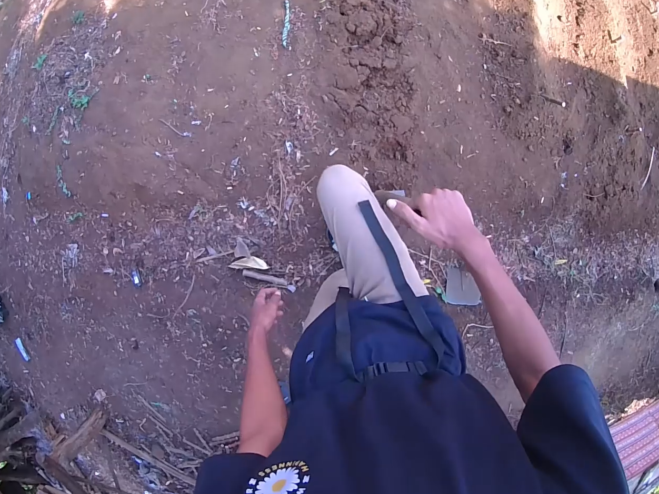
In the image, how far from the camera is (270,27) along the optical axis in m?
1.158

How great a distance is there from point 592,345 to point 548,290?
58.5 cm

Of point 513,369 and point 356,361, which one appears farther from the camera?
point 356,361

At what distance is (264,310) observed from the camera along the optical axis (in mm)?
650

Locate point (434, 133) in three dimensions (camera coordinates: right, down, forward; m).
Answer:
(0.415, -0.455, 1.181)

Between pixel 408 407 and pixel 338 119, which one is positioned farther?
pixel 338 119

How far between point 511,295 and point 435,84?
1043mm

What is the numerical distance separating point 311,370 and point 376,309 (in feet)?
0.502

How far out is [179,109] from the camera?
3.963ft

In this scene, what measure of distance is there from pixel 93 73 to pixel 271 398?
1.666 meters

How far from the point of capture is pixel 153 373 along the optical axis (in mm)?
1585

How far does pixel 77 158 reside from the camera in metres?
1.210

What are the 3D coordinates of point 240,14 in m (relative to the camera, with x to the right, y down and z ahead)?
(-0.397, -1.027, 1.116)

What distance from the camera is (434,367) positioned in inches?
17.27

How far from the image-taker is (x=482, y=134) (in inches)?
45.88

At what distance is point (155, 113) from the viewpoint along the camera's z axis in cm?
119.2

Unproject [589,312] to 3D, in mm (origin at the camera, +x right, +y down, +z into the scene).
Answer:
(1483, 362, 1371)

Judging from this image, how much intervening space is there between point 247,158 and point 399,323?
1.054 meters

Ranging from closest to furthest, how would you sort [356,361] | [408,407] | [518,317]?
[408,407] < [518,317] < [356,361]

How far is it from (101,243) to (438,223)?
177.4cm

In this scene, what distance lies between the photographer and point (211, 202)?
138.5 cm

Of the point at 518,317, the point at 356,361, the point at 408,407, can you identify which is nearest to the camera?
the point at 408,407

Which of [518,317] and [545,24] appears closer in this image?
[518,317]
